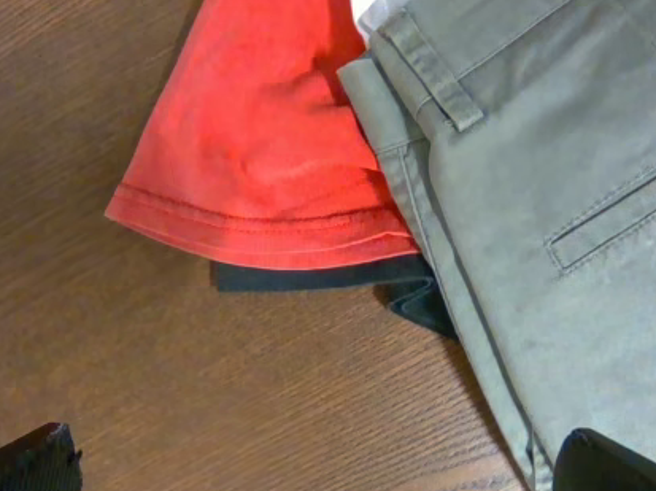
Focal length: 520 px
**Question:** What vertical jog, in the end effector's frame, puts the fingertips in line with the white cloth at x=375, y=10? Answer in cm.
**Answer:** up: 7.8 centimetres

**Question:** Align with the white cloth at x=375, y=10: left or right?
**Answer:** right

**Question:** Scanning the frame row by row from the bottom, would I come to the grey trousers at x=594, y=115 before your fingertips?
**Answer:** no

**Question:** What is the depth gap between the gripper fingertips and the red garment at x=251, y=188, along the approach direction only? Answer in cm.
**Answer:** approximately 14.0 centimetres

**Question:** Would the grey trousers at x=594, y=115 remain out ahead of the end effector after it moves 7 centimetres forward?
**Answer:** yes

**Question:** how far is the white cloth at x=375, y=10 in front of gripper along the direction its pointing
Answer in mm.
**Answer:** approximately 151 millimetres

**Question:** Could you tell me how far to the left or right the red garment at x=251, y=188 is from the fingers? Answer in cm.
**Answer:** left: 2.8 centimetres

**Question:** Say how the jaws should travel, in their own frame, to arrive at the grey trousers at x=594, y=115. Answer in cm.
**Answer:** right: 10.0 centimetres, up: 4.3 centimetres and forward: 12.0 centimetres

